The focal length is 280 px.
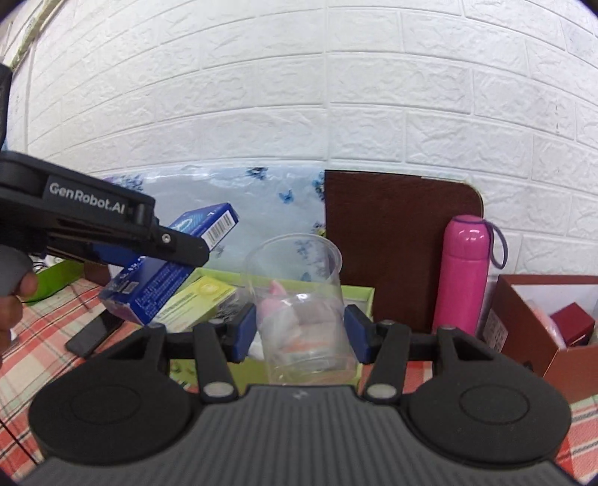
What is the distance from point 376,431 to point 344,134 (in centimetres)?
35.3

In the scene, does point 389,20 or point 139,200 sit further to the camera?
point 389,20

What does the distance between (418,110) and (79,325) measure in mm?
672

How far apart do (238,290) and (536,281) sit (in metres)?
0.472

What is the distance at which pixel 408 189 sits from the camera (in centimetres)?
32.5

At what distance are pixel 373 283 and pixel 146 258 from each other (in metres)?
0.293

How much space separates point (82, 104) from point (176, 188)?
402mm

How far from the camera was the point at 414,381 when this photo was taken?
0.295 meters

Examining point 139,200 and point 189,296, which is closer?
point 139,200

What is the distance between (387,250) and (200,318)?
0.843 ft

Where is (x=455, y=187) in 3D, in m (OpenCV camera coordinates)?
(0.197, -0.069, 0.308)

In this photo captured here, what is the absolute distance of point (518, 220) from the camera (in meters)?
0.309

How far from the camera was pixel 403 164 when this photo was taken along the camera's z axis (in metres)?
0.337

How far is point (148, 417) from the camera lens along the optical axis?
4.2 centimetres

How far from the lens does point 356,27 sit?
0.288m

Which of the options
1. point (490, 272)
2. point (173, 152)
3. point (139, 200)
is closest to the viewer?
point (139, 200)

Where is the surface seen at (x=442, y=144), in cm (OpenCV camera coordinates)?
(18.6, -12.7, 31.3)

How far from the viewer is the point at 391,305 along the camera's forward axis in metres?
0.375

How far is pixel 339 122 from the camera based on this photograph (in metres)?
0.341

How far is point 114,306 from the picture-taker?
0.140 m

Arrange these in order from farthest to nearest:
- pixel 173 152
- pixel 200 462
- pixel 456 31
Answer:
pixel 173 152 → pixel 456 31 → pixel 200 462

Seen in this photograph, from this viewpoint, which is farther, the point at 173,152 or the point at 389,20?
the point at 173,152

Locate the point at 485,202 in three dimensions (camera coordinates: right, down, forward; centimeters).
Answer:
(25.5, -5.4, 31.8)
